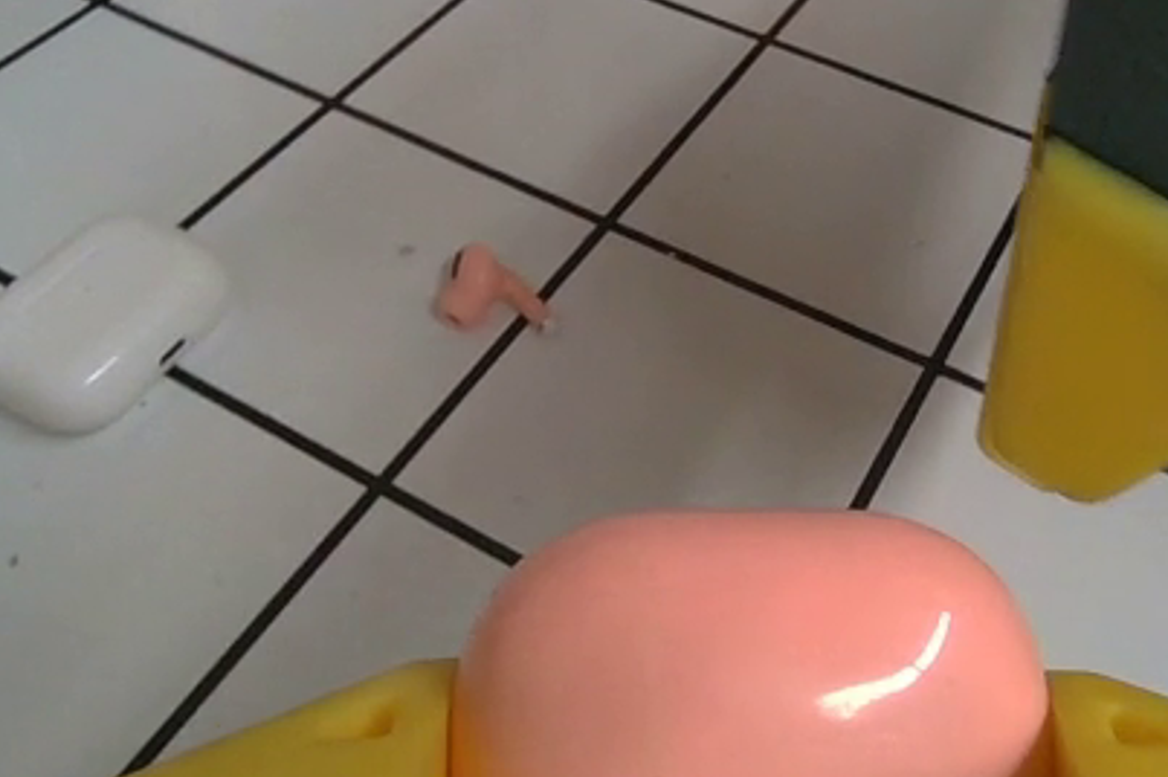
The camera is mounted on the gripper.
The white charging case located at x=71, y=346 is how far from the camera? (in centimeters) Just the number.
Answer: 26.9
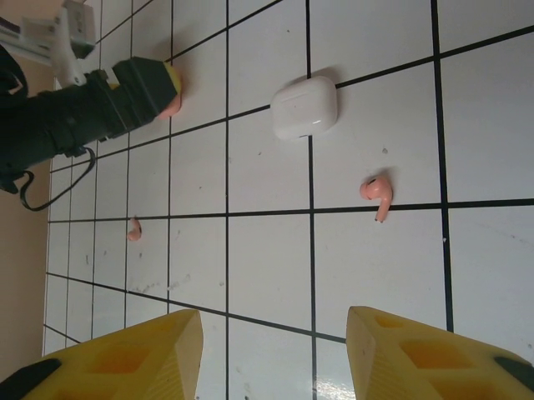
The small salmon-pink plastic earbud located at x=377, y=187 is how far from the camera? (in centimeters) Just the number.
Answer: 22.8
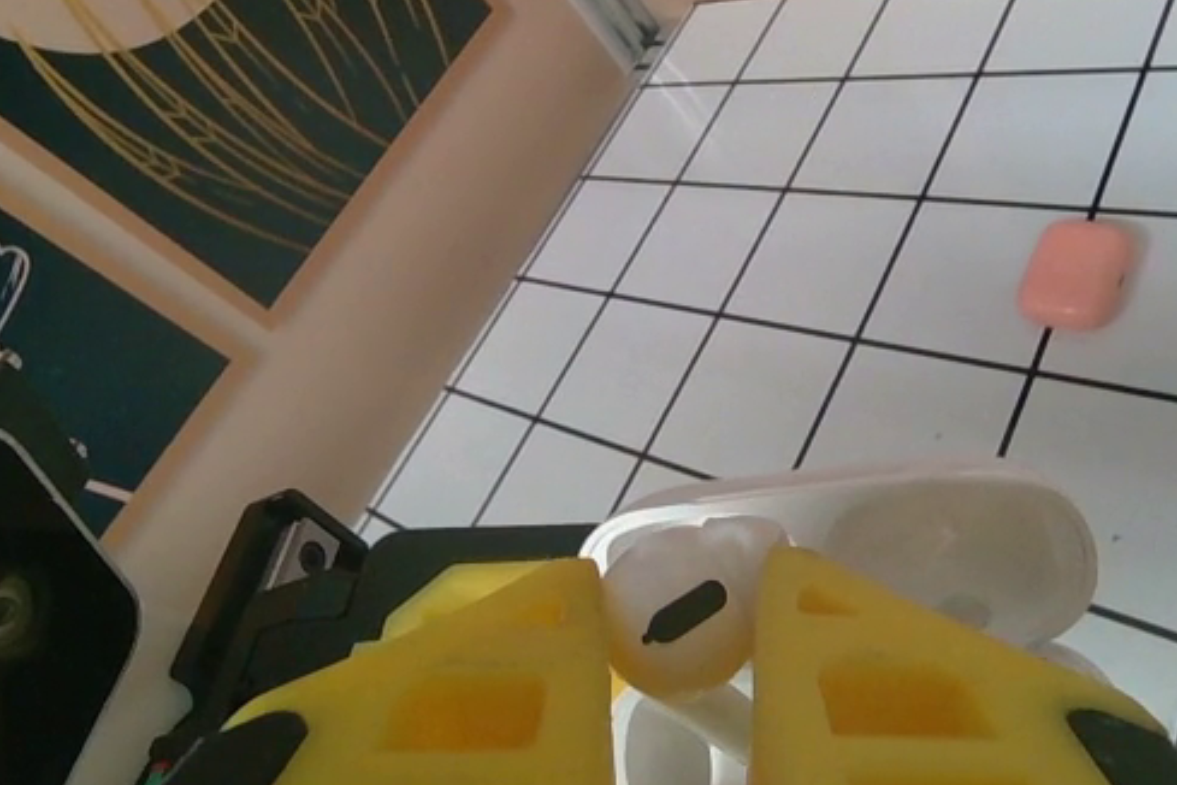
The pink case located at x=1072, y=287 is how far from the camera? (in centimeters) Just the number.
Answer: 45.4
